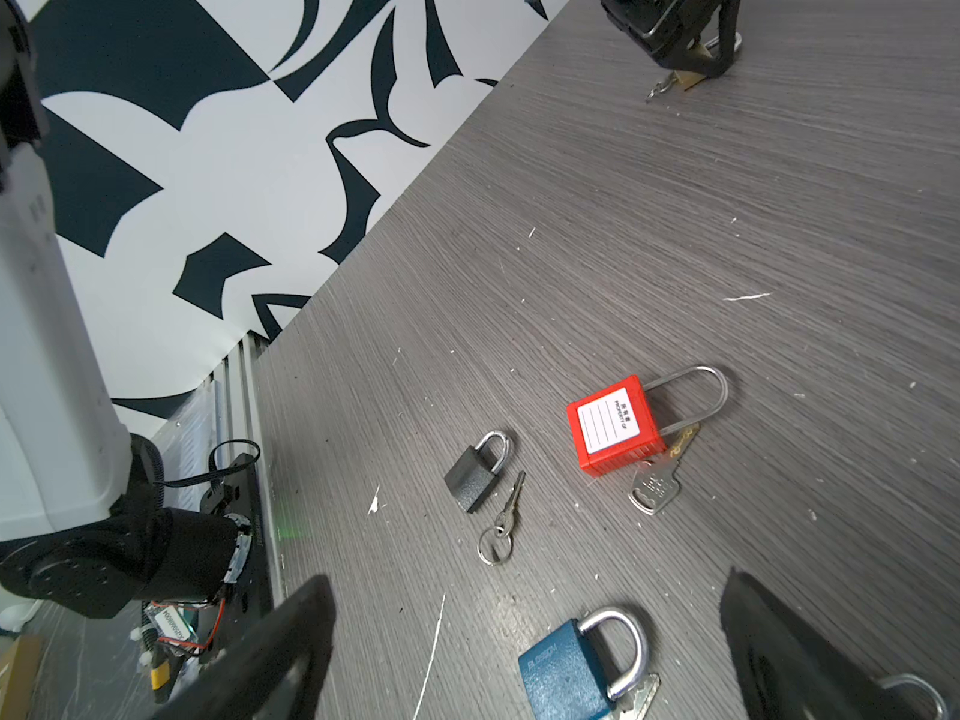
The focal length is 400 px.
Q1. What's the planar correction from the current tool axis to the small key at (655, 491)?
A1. Right by 2.7 inches; down by 2.6 inches

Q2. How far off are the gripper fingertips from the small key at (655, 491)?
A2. 5.4 inches

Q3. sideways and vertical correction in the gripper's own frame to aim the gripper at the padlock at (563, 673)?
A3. Right by 0.7 inches; down by 4.6 inches

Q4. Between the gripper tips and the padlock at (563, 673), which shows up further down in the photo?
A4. The padlock at (563, 673)

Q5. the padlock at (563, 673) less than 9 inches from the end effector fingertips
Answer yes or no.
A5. Yes

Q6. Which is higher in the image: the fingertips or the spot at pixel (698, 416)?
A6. The spot at pixel (698, 416)

